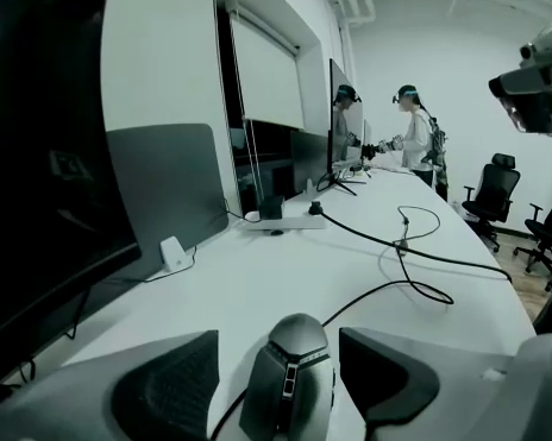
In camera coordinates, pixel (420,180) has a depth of 102.9 centimeters.
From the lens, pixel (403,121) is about 192.2 centimeters away.
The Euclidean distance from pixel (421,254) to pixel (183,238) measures 43.8 centimeters.
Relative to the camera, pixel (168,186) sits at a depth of 29.7 centimeters.
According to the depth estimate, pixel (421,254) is 24.4 centimeters from the camera.
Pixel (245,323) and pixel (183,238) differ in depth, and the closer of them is pixel (245,323).
